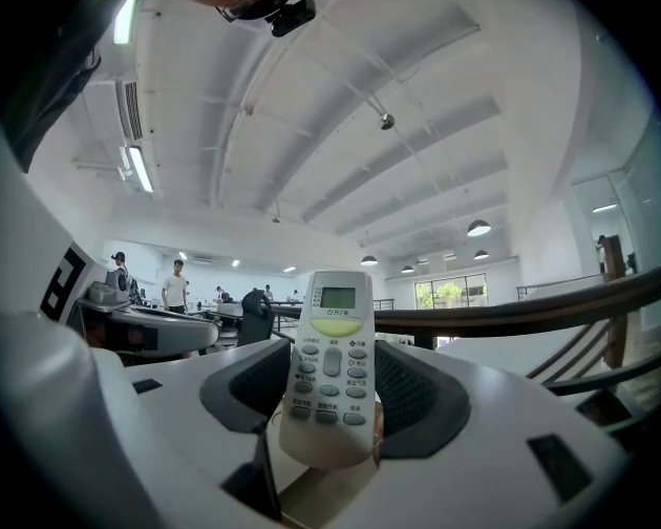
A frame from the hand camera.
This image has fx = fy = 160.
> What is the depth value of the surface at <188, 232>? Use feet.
The surface at <188, 232> is at a depth of 10.9 feet.
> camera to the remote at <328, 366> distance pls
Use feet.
The z-distance from the camera to the remote at <328, 366> is 0.3 feet.
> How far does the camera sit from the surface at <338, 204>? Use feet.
The surface at <338, 204> is at a depth of 14.3 feet.
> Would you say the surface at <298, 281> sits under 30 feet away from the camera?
Yes.
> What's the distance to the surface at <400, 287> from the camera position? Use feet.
The scene depth at the surface at <400, 287> is 18.7 feet.
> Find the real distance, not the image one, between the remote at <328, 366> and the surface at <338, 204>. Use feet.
Between the remote at <328, 366> and the surface at <338, 204>, the distance is 15.2 feet.
